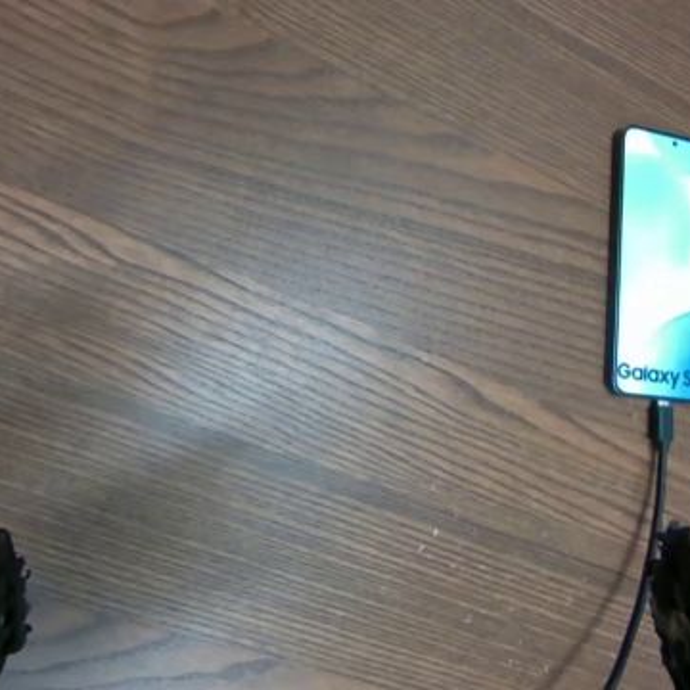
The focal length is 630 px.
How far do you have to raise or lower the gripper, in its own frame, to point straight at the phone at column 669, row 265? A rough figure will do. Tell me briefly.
Go 4 cm down.
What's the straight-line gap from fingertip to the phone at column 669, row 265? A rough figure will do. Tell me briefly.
Approximately 34 cm.
